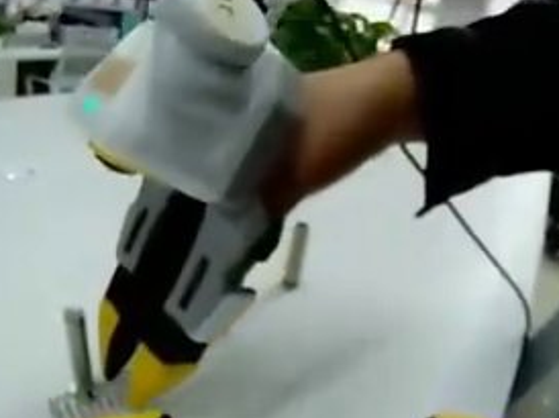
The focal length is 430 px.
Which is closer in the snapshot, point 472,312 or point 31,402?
point 31,402

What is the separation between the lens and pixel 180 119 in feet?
0.449

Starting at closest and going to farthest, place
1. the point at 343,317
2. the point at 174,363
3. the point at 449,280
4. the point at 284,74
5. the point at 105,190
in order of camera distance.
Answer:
1. the point at 284,74
2. the point at 174,363
3. the point at 343,317
4. the point at 449,280
5. the point at 105,190

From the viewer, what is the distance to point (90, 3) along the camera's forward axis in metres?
4.086

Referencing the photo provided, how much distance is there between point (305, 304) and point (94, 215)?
24.8 cm

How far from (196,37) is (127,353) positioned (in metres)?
0.173

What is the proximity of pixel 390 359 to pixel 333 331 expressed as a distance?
5.0 centimetres

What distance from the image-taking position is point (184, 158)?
0.142 m

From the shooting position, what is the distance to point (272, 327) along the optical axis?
31.7cm

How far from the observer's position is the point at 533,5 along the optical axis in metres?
0.187

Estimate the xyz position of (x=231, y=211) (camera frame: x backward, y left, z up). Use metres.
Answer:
(-0.176, 0.020, -0.001)

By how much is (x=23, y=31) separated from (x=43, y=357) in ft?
12.449

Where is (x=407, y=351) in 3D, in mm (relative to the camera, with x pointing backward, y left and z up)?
(-309, -97, -110)

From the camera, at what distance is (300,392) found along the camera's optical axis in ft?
0.838

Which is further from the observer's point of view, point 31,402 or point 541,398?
point 541,398

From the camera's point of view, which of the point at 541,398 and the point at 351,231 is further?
the point at 351,231

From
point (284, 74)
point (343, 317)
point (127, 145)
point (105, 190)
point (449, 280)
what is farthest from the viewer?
point (105, 190)

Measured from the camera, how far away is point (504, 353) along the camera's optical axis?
1.046ft

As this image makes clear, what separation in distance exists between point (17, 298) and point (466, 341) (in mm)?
365

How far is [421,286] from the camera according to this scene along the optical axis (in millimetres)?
411

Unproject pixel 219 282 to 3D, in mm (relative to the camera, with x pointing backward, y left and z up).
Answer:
(-179, 25, -31)

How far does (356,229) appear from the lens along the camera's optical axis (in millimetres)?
524

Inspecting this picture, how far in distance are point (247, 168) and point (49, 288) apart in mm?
235
